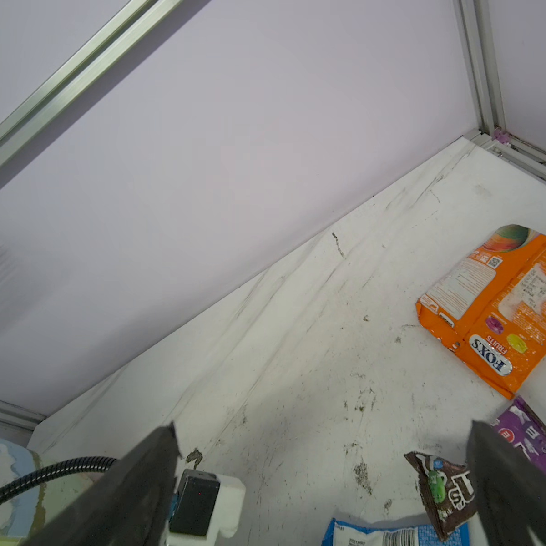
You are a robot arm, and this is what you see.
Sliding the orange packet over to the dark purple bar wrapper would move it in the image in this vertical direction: down.
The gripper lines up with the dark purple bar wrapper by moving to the right.
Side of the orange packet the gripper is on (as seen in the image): left
